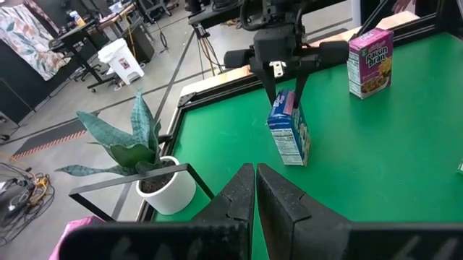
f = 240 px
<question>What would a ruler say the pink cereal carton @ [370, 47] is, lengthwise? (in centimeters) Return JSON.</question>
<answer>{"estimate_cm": 13.1}</answer>
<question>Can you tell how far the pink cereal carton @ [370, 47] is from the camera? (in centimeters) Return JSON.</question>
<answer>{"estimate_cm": 43.2}</answer>
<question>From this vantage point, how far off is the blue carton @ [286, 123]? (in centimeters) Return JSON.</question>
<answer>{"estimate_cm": 37.2}</answer>
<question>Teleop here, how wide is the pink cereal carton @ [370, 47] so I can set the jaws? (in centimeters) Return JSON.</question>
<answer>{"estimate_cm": 8.7}</answer>
